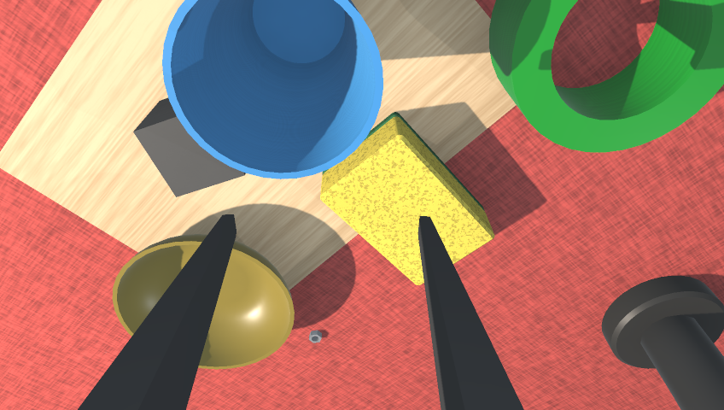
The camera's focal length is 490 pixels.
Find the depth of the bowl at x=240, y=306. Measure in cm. 39.1
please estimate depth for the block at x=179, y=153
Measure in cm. 27.1
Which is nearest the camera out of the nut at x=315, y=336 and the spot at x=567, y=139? spot at x=567, y=139
